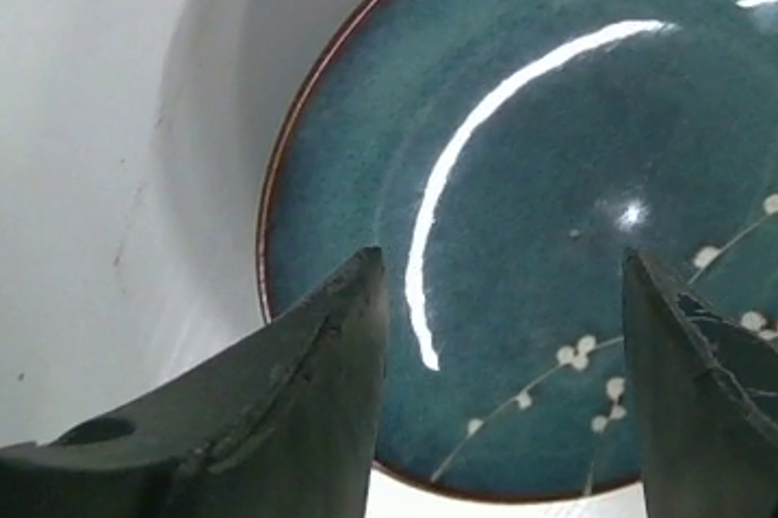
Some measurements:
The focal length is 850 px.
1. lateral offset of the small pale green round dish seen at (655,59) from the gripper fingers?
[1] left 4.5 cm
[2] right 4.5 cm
2
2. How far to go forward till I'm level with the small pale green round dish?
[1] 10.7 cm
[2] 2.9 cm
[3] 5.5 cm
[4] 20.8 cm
1
